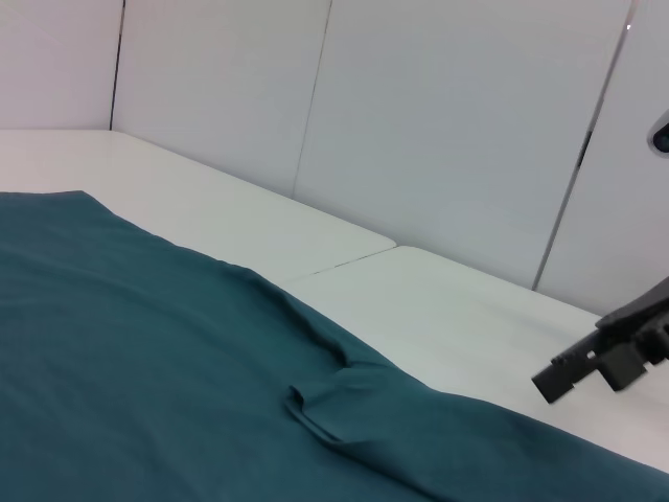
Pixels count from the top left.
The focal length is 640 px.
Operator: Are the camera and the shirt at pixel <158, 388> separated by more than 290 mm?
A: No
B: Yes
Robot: B: Yes
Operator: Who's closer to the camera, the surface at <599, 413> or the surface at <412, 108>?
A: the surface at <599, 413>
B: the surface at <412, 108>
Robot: A: the surface at <599, 413>
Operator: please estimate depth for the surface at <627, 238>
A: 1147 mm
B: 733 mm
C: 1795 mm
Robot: B: 733 mm
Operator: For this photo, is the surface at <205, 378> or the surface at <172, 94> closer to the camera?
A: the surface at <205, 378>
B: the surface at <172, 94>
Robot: A: the surface at <205, 378>
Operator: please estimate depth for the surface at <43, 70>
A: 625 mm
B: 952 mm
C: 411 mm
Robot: B: 952 mm
